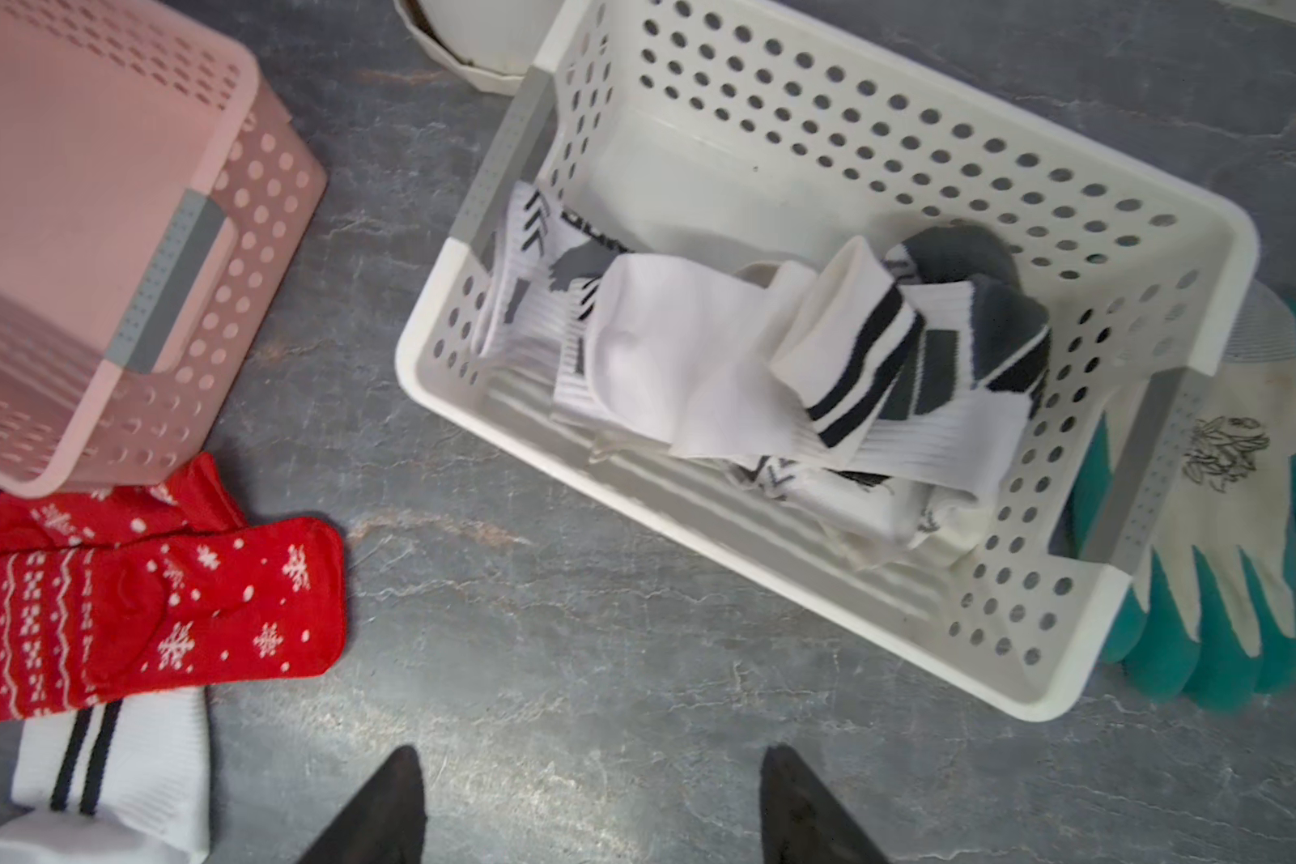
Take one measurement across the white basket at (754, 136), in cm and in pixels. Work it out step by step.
True size: about 29.5 cm
Edges: (483, 166), (1170, 480)
Size in pixels = sqrt((1170 - 483)^2 + (480 - 166)^2) = 755 px
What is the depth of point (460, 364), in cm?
26.4
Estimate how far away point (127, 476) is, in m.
0.27
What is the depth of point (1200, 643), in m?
0.26
